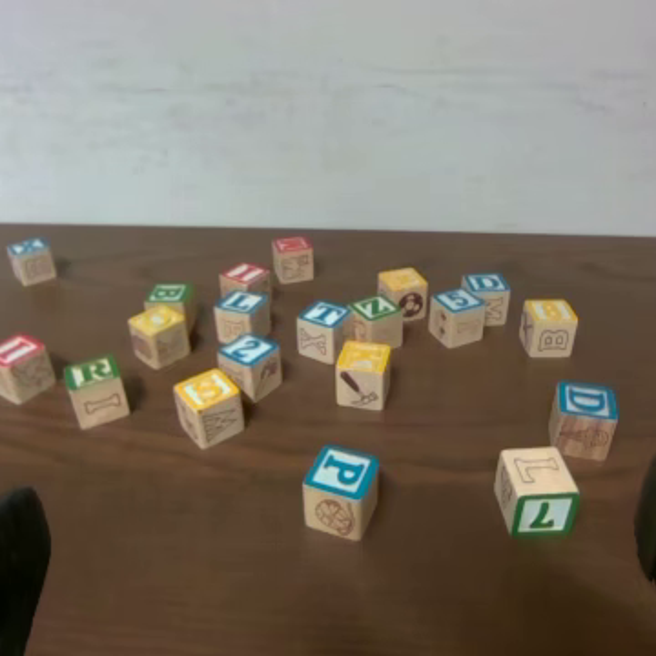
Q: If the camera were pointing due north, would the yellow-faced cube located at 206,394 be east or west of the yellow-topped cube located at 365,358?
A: West.
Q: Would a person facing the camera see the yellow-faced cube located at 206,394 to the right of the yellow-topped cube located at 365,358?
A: Yes.
